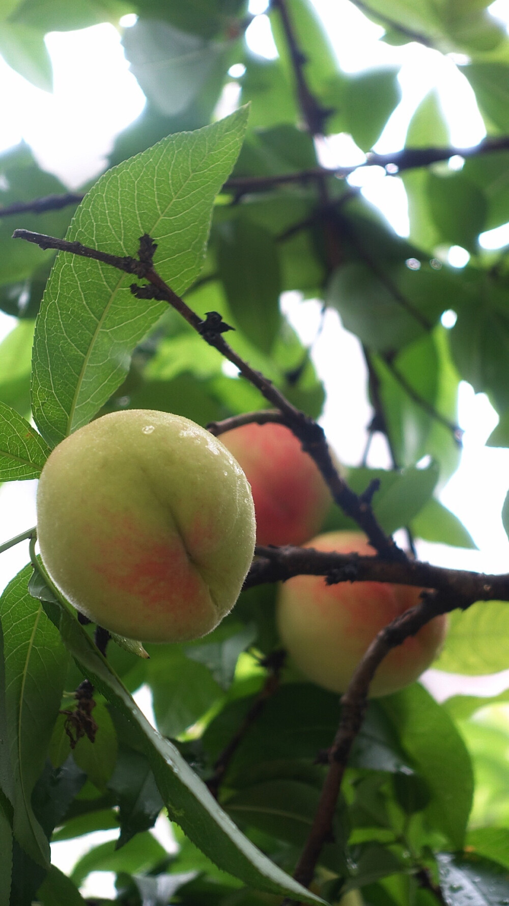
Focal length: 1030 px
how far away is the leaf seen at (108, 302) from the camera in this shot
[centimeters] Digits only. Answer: 27.1
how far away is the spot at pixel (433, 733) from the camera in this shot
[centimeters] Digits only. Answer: 38.4
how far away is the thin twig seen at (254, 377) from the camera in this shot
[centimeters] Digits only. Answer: 28.7
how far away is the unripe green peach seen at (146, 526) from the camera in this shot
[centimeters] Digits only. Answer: 23.8
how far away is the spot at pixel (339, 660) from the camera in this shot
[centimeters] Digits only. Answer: 38.2
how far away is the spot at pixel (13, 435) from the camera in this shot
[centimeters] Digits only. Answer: 26.6
